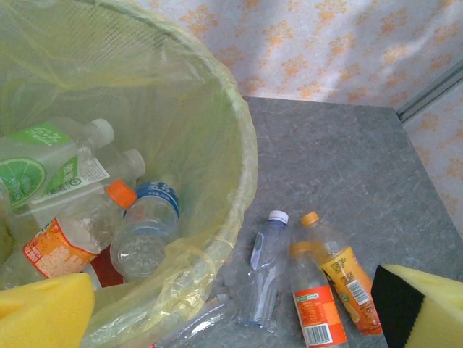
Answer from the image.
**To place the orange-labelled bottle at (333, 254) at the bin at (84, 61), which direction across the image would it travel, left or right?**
left

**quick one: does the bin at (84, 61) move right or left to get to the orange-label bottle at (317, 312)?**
right

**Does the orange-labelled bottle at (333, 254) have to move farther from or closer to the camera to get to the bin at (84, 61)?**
closer

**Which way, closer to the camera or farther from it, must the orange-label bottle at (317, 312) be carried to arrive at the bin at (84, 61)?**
closer

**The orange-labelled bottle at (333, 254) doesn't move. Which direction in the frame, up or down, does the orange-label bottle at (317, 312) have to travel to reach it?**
up

